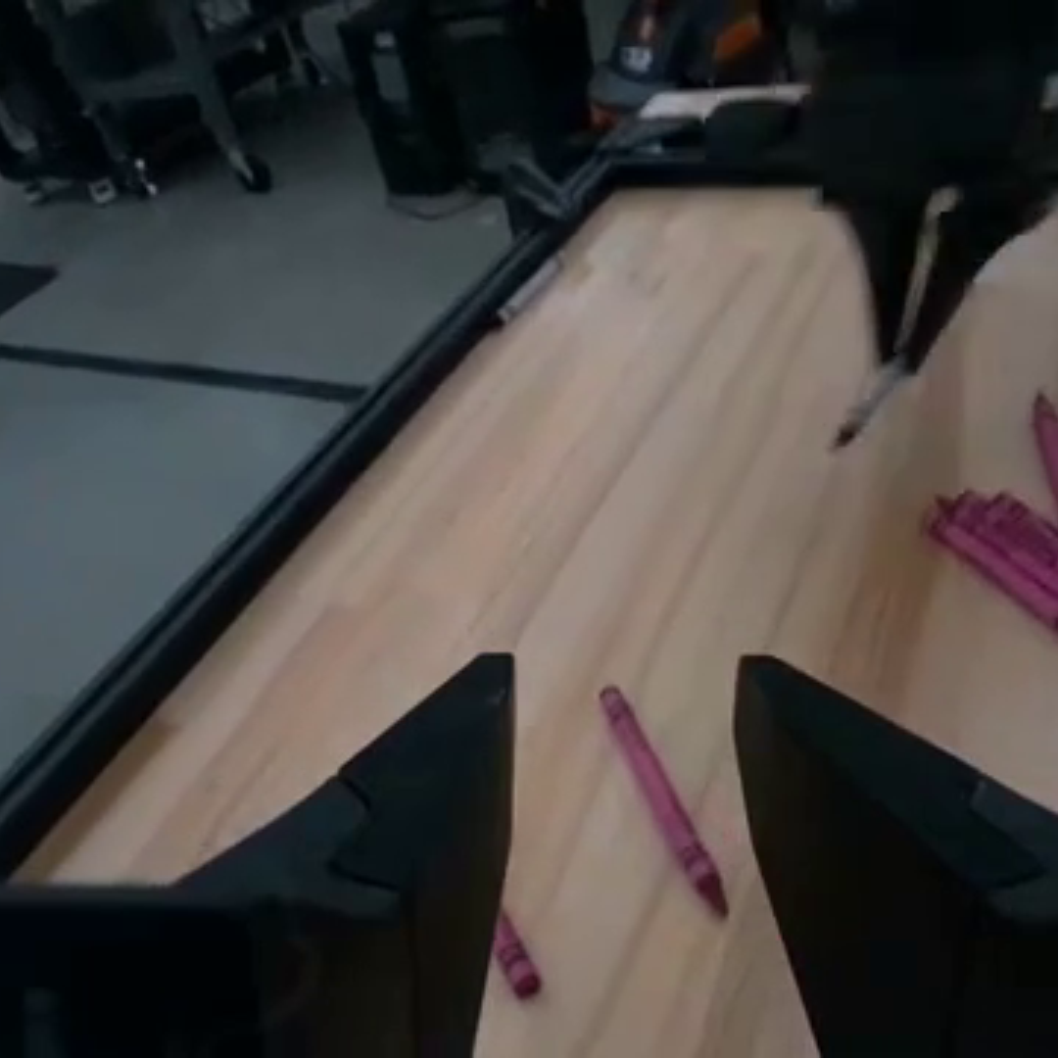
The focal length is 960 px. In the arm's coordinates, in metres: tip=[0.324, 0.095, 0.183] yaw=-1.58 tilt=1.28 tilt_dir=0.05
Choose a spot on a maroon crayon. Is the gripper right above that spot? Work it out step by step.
Maroon crayon: pixel (653, 783)
Spot straight below the gripper: below the picture
Offset right in the picture ≈ -0.009 m
Offset up in the picture ≈ 0.123 m
Picture right, in the arm's axes = (cos(yaw), sin(yaw)) = (cos(-1.58), sin(-1.58)) = (-0.009, -1.000)
Picture up, in the arm's axes = (-sin(yaw), cos(yaw)) = (1.000, -0.009)
Move = offset right × picture right + offset up × picture up = -0.009 × (-0.009, -1.000) + 0.123 × (1.000, -0.009) = (0.123, 0.008) m
New position = tip + move = (0.324, 0.095) + (0.123, 0.008) = (0.447, 0.103) m
Distance to move = √(0.123² + 0.008²) = 0.123 m
Lined up (within 0.02 m)? 0.123 ≥ 0.02, so no
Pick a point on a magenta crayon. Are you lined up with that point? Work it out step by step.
Magenta crayon: pixel (1047, 424)
Spot straight below the gripper: below the picture
Offset right in the picture ≈ 0.174 m
Offset up in the picture ≈ 0.272 m
Picture right, in the arm's axes = (cos(yaw), sin(yaw)) = (cos(-1.58), sin(-1.58)) = (-0.009, -1.000)
Picture up, in the arm's axes = (-sin(yaw), cos(yaw)) = (1.000, -0.009)
Move = offset right × picture right + offset up × picture up = 0.174 × (-0.009, -1.000) + 0.272 × (1.000, -0.009) = (0.270, -0.176) m
New position = tip + move = (0.324, 0.095) + (0.270, -0.176) = (0.594, -0.081) m
Distance to move = √(0.270² + (-0.176)²) = 0.322 m
Lined up (within 0.02 m)? 0.322 ≥ 0.02, so no
